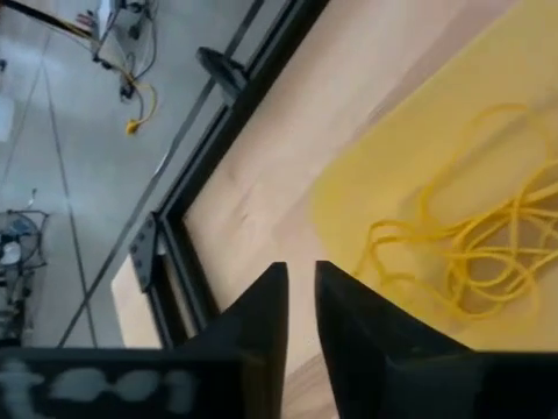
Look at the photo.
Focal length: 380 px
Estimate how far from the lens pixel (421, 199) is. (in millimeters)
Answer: 209 mm
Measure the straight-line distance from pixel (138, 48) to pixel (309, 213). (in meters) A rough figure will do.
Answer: 2.75 m
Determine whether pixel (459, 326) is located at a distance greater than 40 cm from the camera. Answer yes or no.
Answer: no
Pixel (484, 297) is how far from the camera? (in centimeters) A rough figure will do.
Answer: 18 cm
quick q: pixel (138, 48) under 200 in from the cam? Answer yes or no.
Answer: yes
